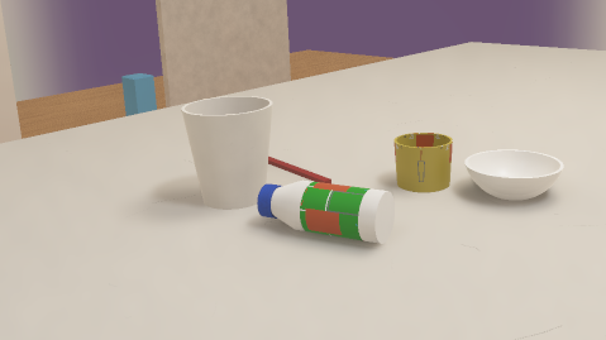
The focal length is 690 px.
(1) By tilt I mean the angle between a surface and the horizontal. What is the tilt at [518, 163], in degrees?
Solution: about 59 degrees
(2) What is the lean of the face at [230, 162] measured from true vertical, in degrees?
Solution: about 8 degrees
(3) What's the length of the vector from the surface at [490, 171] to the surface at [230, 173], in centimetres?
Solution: about 26.4 cm
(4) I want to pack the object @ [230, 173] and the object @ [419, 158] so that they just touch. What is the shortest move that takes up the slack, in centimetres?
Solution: about 12.7 cm
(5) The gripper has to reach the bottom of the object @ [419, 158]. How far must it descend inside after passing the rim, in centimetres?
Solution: about 4.3 cm
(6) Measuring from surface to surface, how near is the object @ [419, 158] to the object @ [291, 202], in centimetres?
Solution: about 10.1 cm
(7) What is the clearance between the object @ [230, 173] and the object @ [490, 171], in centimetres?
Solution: about 19.3 cm
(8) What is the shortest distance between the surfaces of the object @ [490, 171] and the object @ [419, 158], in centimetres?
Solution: about 1.5 cm
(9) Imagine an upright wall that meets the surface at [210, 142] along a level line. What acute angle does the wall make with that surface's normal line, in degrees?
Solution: about 82 degrees
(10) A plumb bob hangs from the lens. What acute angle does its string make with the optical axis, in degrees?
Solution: about 72 degrees
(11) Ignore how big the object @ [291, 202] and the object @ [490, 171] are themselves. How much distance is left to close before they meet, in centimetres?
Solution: about 10.5 cm
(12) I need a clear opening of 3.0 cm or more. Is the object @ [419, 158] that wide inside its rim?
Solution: yes
